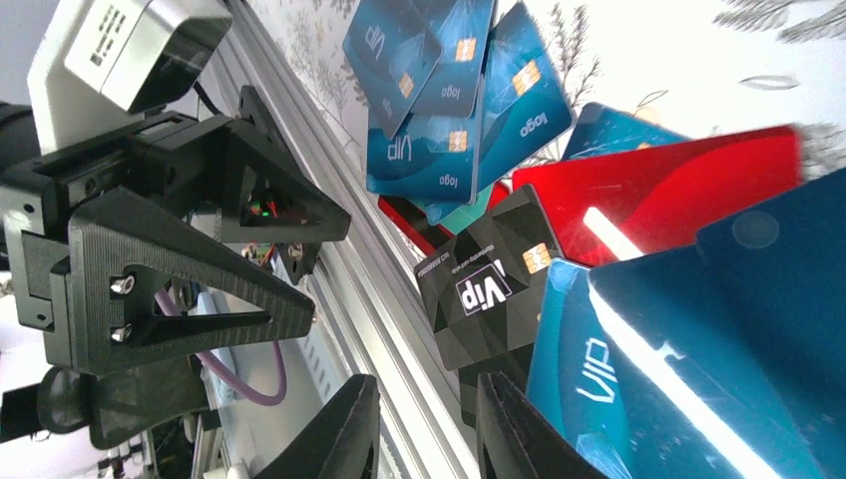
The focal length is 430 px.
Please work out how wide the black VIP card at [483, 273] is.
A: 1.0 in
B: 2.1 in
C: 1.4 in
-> B
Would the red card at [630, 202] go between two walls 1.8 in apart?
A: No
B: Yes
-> B
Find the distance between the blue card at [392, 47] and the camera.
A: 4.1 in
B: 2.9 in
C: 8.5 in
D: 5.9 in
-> C
